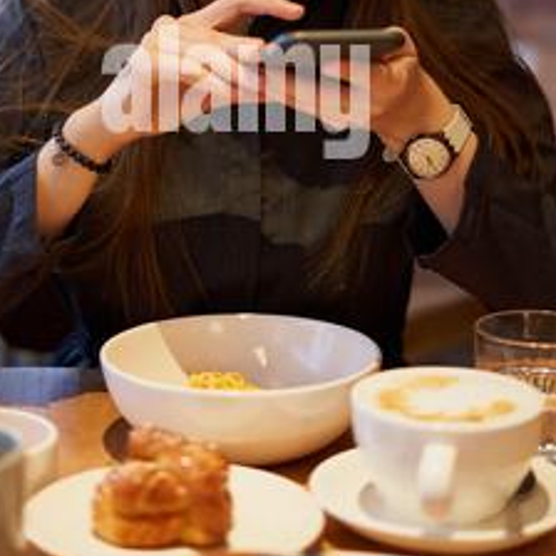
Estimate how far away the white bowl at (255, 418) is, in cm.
131.7
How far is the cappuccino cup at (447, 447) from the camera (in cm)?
101.7
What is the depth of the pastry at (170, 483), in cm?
100.9
